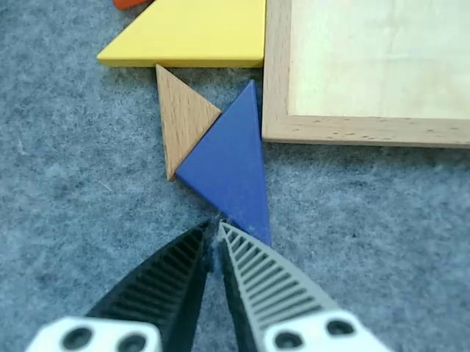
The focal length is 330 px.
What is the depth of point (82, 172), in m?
0.141
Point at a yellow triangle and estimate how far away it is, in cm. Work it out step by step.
Pixel: (186, 33)
Opposite edges: (120, 33), (264, 33)
Span in the image = 264 − 120 = 144 px
Physical span ≈ 5.8 cm
Depth = focal length × physical span ÷ span in the image = 330 × 5.8 ÷ 144 = 13.3 cm
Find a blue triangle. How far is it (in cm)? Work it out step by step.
Pixel: (222, 168)
Opposite edges: (176, 171), (262, 162)
Span in the image = √((262 − 176)² + (171 − 162)²) = 86 px
Physical span ≈ 3.3 cm
Depth = focal length × physical span ÷ span in the image = 330 × 3.3 ÷ 86 = 12.7 cm
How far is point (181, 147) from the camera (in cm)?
12.9
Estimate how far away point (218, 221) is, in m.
0.132
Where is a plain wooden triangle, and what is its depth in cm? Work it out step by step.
Pixel: (188, 115)
Opposite edges: (162, 123), (216, 117)
Span in the image = √((216 − 162)² + (123 − 117)²) = 54 px
Physical span ≈ 2.2 cm
Depth = focal length × physical span ÷ span in the image = 330 × 2.2 ÷ 54 = 13.4 cm
